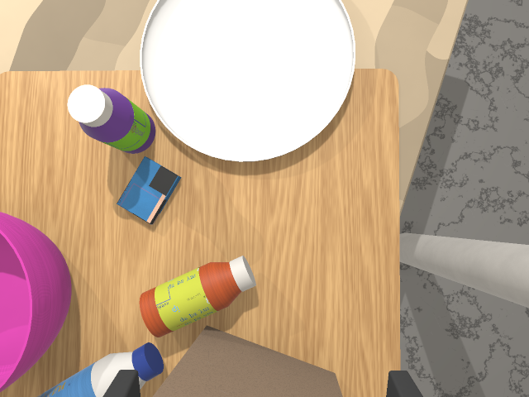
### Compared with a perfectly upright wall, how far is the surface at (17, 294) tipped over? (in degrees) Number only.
90

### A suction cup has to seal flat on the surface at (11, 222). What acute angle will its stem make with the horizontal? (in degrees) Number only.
6

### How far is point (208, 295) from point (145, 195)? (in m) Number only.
0.12

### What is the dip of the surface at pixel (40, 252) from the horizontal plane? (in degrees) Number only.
84

